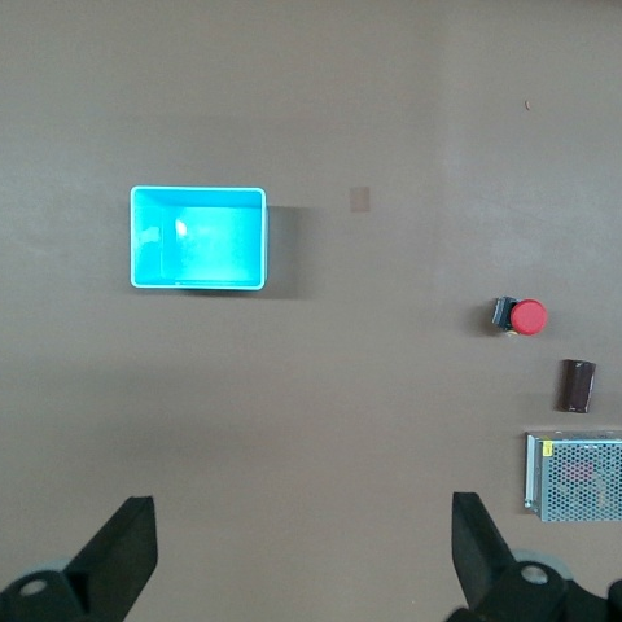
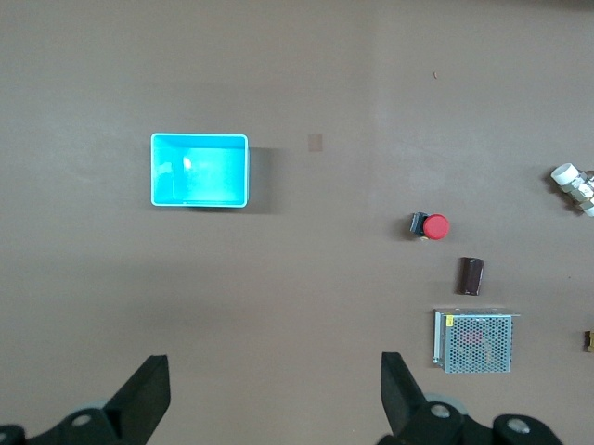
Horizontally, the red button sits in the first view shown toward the right.
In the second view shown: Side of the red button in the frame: right.
